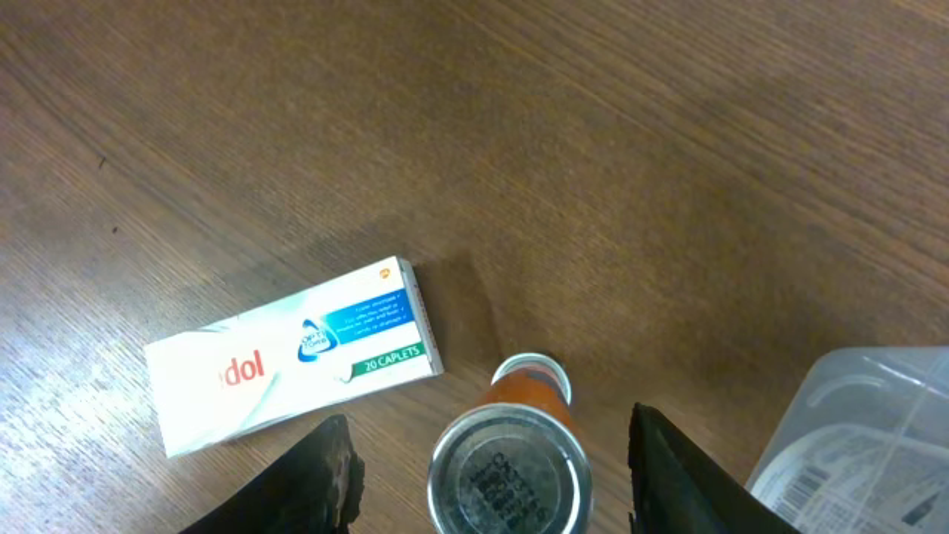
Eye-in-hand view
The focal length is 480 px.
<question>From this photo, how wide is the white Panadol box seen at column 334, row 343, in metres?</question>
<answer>Measured across, the white Panadol box seen at column 334, row 343 comes to 0.047 metres.</answer>
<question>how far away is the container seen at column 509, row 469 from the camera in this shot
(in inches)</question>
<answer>The depth of the container seen at column 509, row 469 is 3.0 inches.</answer>
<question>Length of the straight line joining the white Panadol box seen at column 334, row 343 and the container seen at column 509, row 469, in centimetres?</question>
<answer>Measured in 3D, the distance from the white Panadol box seen at column 334, row 343 to the container seen at column 509, row 469 is 13.4 centimetres.</answer>
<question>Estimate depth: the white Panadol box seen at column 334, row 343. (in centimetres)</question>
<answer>Relative to the camera, the white Panadol box seen at column 334, row 343 sits at a depth of 19.6 centimetres.</answer>
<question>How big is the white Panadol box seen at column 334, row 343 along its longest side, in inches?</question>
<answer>The longest side of the white Panadol box seen at column 334, row 343 is approximately 4.8 inches.</answer>
